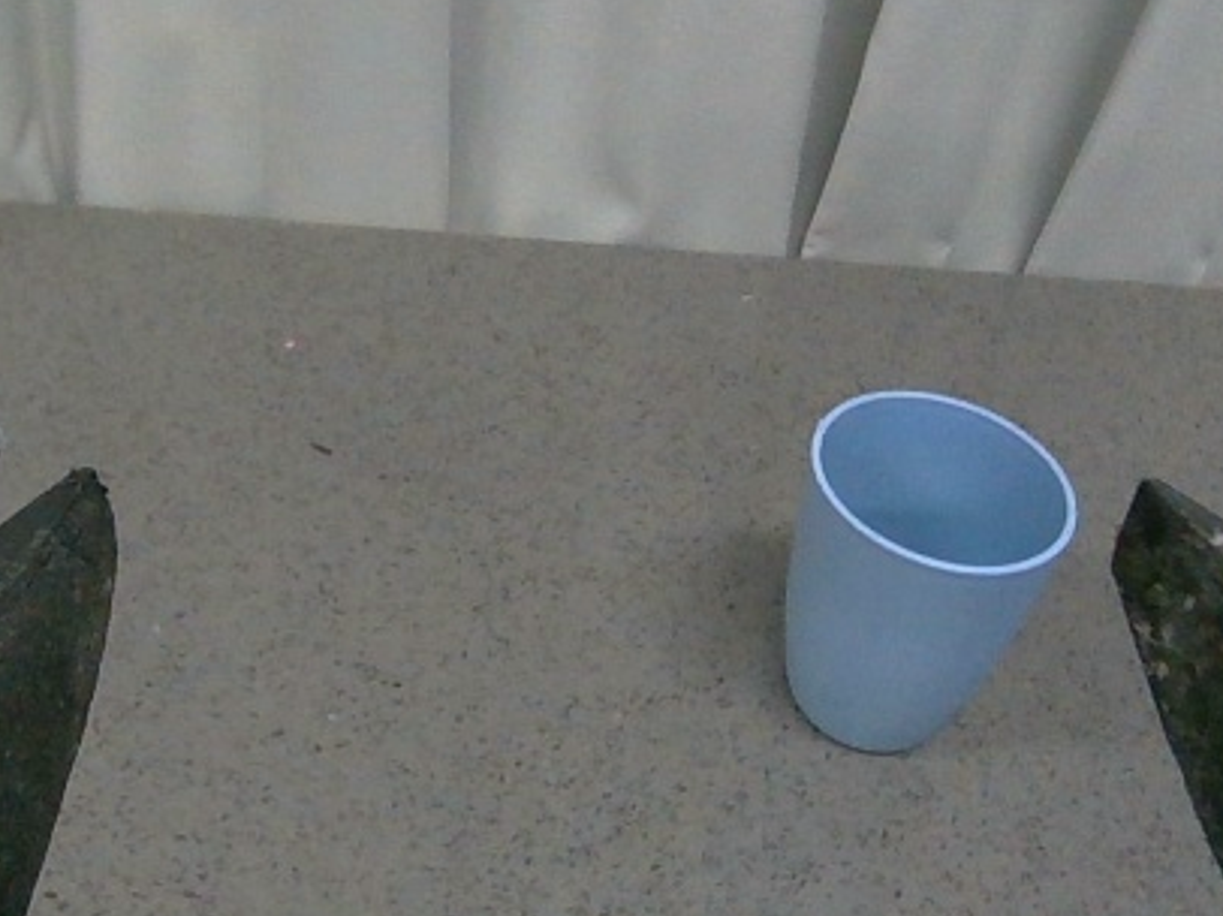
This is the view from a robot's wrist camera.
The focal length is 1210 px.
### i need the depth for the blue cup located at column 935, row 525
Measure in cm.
41.6cm.

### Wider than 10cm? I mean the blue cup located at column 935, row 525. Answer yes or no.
No.

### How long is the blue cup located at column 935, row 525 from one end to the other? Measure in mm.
118mm.

